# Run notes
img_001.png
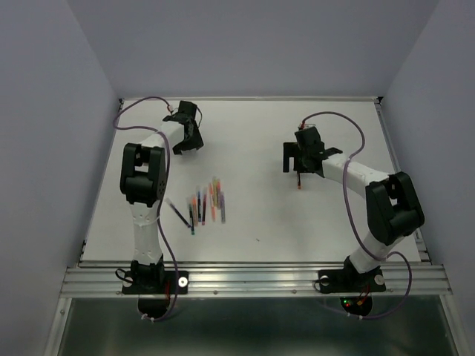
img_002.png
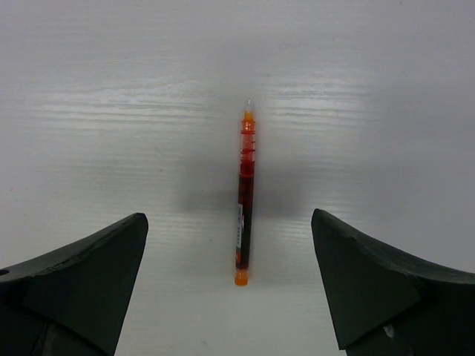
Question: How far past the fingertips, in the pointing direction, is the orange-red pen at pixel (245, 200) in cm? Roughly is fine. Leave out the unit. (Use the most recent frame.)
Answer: 3

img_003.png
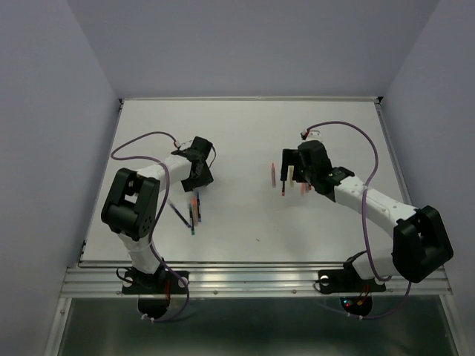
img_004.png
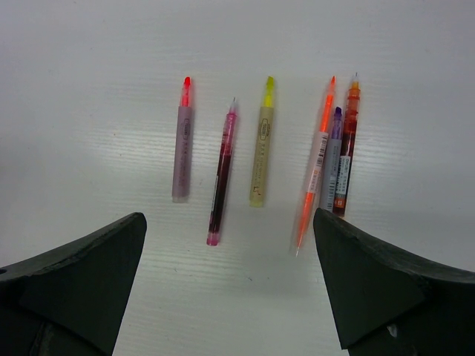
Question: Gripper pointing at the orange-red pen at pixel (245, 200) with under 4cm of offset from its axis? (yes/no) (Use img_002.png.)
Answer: Yes.

